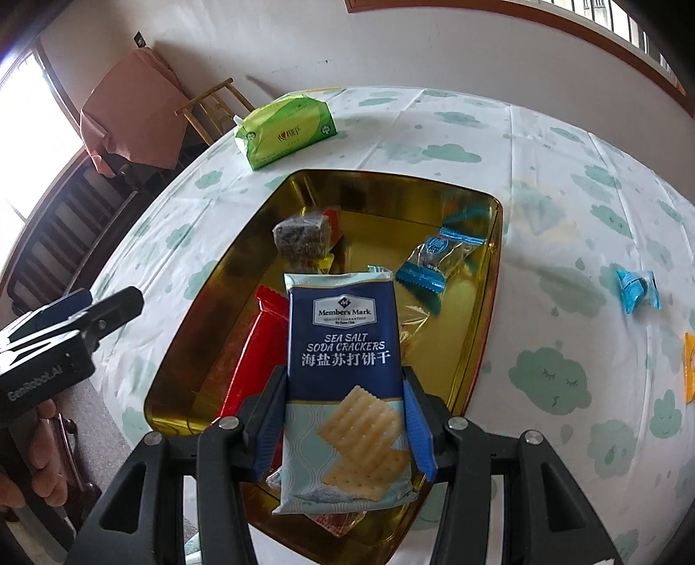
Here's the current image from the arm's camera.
From the camera, how far is the navy soda-cracker packet @ (343, 370)? (Unit: centimetres)
Answer: In camera coordinates, the navy soda-cracker packet @ (343, 370) has a depth of 11.0 cm.
At what distance from the camera does point (445, 456) appear? (Unit: centimetres)
Answer: The distance between the lens and point (445, 456) is 6.6 cm.
How much distance separates the camera from the gold rectangular tin @ (487, 304)? (Unit: centimetres)
Answer: The gold rectangular tin @ (487, 304) sits 11.9 cm from the camera.
Point (503, 161) — depth? (Unit: centimetres)
Answer: Seen from the camera, point (503, 161) lies at a depth of 23.5 cm.
Compare the depth of point (351, 197) and point (379, 348); which is closer to the camera?
Answer: From the camera's viewpoint, the closer of point (351, 197) and point (379, 348) is point (379, 348).
At what distance from the camera does point (479, 380) appear? (Unit: centimetres)
Answer: The camera is separated from point (479, 380) by 14.6 cm.
Estimate the camera's range to point (291, 350). (Unit: centimetres)
Answer: Along the camera's viewing axis, point (291, 350) is 11.6 cm out.
How far does the camera sit from point (145, 331)? (Unit: centimetres)
Answer: The z-distance from the camera to point (145, 331) is 23.6 cm.
